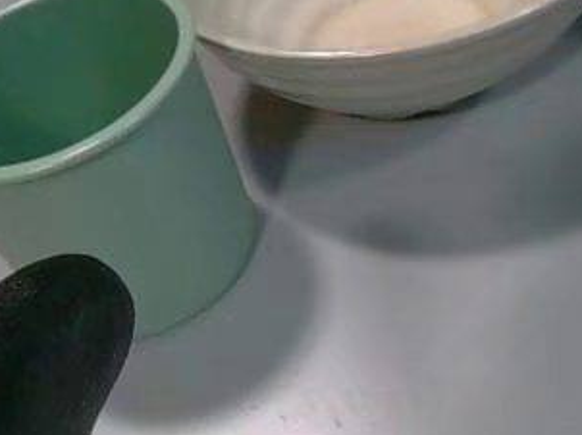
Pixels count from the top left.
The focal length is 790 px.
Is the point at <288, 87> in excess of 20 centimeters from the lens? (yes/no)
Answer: Yes.
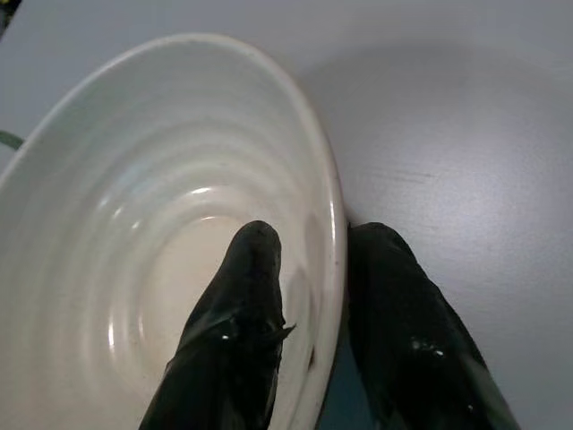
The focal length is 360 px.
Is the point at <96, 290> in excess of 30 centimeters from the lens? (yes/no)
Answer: No.
